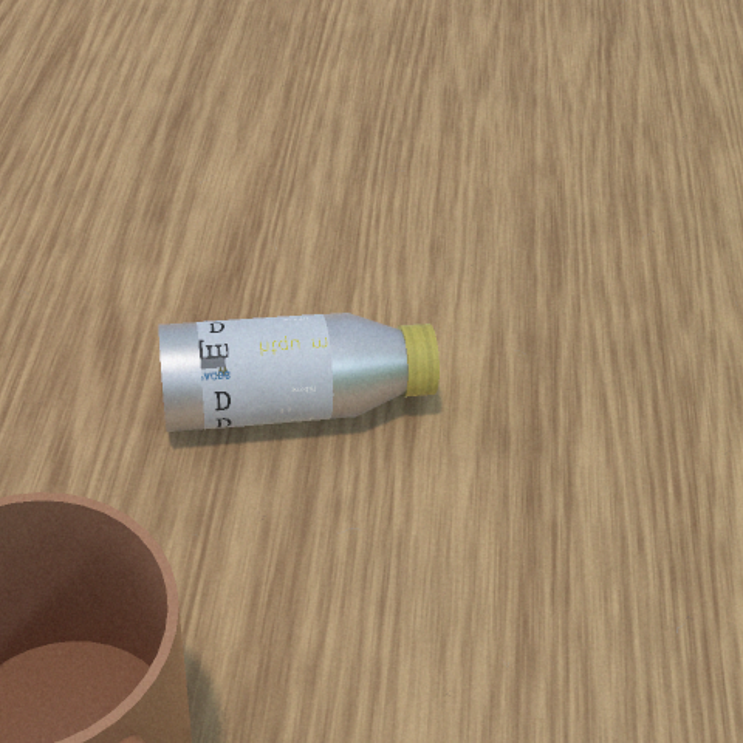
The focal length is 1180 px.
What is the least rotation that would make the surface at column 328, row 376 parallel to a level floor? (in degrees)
52°
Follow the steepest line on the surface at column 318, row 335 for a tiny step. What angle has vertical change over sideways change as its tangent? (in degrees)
4°
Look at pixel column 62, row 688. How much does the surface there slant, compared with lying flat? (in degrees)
0°
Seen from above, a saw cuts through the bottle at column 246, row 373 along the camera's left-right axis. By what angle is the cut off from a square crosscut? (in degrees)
76°
